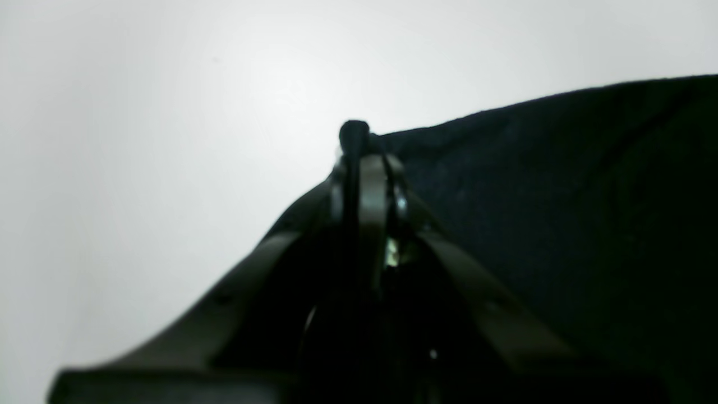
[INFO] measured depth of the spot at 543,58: 5 inches
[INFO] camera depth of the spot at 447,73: 5 inches
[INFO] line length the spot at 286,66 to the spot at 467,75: 3 inches
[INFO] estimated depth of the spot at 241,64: 5 inches
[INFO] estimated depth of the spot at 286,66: 5 inches
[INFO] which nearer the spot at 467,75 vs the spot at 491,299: the spot at 491,299
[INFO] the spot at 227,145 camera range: 5 inches
